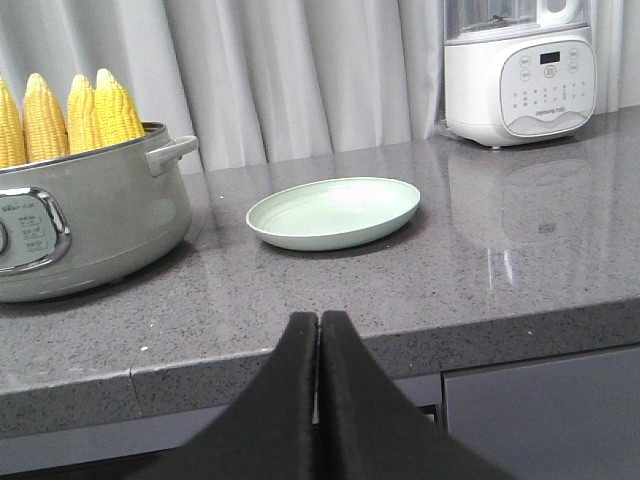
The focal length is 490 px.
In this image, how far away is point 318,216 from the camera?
599 millimetres

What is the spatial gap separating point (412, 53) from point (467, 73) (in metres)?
0.17

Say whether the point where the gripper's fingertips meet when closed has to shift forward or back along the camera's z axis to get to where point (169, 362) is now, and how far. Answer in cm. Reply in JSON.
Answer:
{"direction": "forward", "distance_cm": 24.2}

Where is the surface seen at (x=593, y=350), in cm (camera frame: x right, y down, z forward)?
(21.0, 9.6, 38.3)

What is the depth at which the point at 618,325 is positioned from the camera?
0.37 metres

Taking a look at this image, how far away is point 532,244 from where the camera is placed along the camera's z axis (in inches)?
18.11

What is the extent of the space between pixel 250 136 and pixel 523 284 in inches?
26.04

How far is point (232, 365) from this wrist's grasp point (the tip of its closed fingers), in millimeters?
258

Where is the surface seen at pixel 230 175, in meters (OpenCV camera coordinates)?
(-0.163, -0.091, 0.909)

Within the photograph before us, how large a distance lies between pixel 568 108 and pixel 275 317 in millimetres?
592

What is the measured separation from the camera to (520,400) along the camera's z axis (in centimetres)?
39.7

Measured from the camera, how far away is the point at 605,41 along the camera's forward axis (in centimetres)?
91.5

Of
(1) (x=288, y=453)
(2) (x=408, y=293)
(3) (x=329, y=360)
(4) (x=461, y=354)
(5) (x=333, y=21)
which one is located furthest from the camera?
(5) (x=333, y=21)

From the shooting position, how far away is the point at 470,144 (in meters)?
0.87

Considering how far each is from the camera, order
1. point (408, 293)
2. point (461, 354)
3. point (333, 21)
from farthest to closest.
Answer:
point (333, 21)
point (408, 293)
point (461, 354)

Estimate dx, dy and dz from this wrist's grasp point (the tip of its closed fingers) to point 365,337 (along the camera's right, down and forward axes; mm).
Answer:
(33, 52, 239)

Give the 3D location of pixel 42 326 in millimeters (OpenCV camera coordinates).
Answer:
(-246, 90, 444)

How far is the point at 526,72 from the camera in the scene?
72.5 cm

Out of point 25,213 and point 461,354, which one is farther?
point 25,213

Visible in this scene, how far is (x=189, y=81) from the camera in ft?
3.00

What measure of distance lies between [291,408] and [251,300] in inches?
14.35

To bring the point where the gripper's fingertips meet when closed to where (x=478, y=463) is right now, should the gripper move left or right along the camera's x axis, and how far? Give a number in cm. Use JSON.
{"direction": "right", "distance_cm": 2.0}

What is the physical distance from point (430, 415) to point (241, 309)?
17.7cm

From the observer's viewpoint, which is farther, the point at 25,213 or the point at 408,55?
the point at 408,55

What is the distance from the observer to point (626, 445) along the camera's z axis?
420 mm

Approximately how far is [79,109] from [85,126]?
0.03 meters
